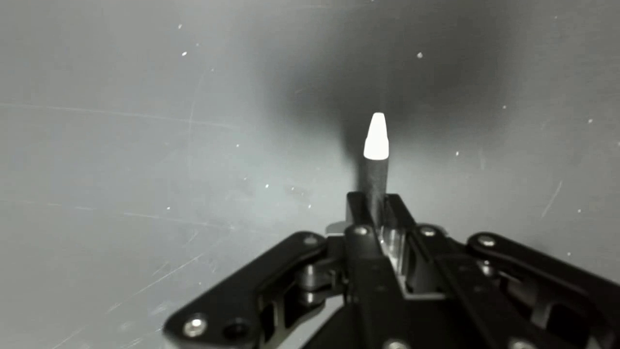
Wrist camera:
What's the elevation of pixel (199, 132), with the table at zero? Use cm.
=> ~0.0 centimetres.
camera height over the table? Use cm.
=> ~19.3 centimetres.
